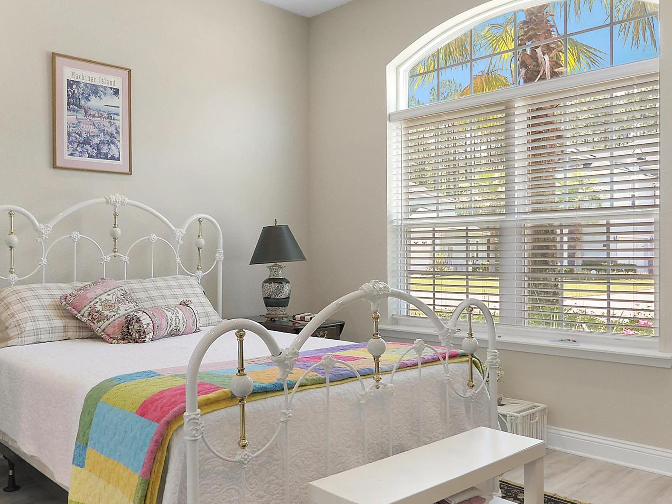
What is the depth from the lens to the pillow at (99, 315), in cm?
329.9
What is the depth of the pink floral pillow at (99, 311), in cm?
329.9
